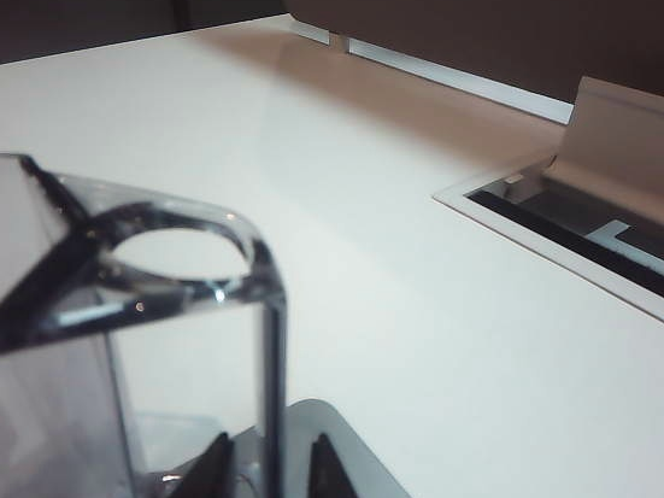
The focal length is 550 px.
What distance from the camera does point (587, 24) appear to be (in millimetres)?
359

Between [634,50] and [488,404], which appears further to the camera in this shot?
[634,50]

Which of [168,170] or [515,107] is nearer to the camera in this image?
[168,170]

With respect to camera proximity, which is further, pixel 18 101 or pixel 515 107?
pixel 18 101

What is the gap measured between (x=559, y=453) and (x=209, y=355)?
13.7 cm

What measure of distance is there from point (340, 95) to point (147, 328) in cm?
31.3

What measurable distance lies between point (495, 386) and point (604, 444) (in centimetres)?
4.0

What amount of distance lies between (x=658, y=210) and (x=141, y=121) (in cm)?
38.0

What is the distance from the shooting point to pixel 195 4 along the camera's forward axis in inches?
91.85

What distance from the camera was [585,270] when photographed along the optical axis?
270 millimetres

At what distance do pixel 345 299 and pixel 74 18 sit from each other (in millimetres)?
2224

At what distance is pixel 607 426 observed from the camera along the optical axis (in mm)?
196

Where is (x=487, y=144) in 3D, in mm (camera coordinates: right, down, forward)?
(112, -75, 395)

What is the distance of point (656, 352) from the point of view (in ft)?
0.74

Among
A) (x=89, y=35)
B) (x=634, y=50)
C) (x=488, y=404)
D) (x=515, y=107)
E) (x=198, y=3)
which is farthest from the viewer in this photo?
(x=198, y=3)

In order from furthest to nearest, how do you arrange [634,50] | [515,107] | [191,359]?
[515,107] > [634,50] > [191,359]

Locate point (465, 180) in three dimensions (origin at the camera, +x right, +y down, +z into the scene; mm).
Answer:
(86, -44, 352)

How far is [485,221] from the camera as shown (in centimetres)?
30.9

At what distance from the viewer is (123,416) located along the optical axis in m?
0.20

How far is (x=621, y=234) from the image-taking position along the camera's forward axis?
29.8cm

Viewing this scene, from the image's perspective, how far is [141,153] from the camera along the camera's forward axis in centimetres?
39.9

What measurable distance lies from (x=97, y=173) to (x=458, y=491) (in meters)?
0.31

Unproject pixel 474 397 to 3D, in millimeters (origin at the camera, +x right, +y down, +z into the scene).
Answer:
(54, 56, 209)
